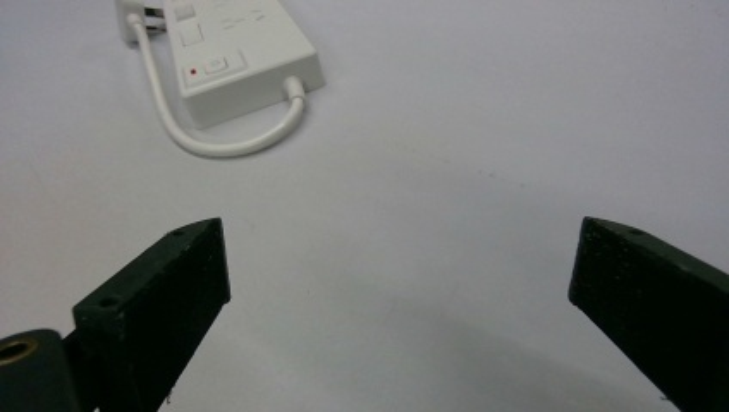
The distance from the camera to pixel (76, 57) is 32cm.
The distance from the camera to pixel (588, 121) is 20cm.
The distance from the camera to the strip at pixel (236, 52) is 24cm.
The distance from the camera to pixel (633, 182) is 17cm.
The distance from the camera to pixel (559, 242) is 16cm.
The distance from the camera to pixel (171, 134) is 23cm.
